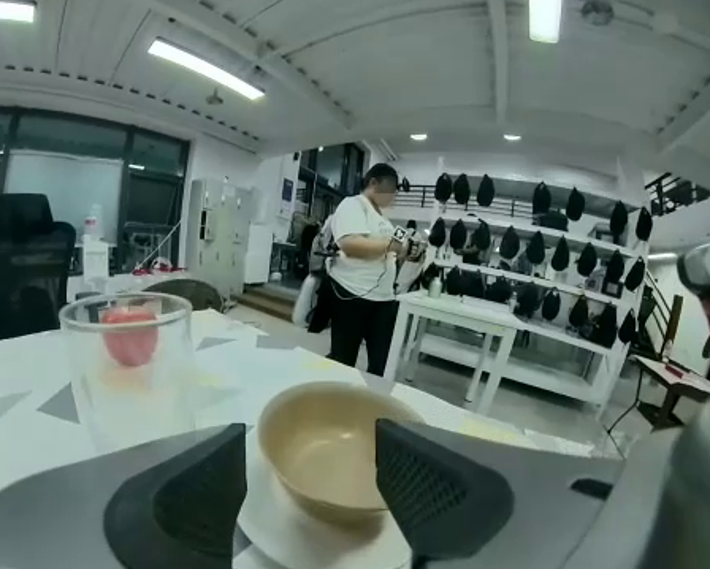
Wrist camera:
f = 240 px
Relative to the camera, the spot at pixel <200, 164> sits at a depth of three hundred eleven centimetres.
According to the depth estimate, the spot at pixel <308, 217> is five hundred eighty-seven centimetres from the camera.
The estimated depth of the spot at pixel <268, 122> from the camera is three hundred twenty-seven centimetres.
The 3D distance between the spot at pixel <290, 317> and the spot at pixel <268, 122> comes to three hundred six centimetres.
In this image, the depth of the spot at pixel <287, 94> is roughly two hundred fifty-five centimetres.
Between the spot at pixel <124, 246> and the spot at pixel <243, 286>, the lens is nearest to the spot at pixel <124, 246>.
